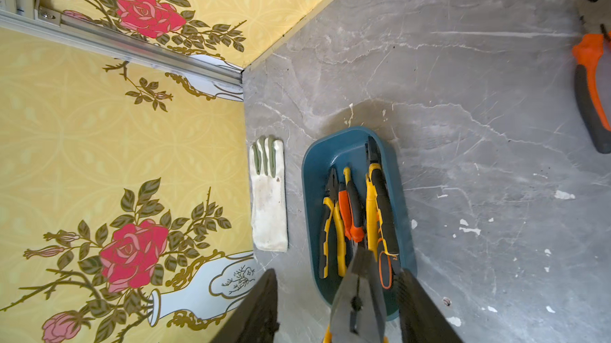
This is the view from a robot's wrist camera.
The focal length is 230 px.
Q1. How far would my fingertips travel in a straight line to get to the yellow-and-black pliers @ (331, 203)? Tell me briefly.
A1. Around 295 mm to the yellow-and-black pliers @ (331, 203).

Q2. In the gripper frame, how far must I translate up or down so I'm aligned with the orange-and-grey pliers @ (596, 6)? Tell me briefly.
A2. Jog 107 mm up.

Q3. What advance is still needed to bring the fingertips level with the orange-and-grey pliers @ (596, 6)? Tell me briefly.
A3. 198 mm along the approach axis.

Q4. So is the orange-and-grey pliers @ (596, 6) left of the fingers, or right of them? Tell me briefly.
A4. Confirmed: right.

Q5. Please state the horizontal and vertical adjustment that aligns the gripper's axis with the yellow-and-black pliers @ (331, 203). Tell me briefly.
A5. The gripper should go 4 mm left and 159 mm down.

